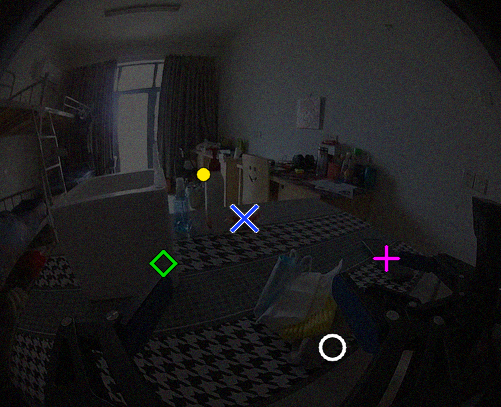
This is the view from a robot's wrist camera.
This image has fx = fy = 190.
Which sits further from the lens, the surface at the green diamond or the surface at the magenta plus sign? It would be the surface at the magenta plus sign.
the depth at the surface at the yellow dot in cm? Maybe 267.5 centimeters.
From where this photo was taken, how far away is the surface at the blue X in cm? It's roughly 48.3 centimeters from the lens.
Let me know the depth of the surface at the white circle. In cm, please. It's roughly 17.0 centimeters from the lens.
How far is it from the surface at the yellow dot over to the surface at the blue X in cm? The distance is about 237.9 centimeters.
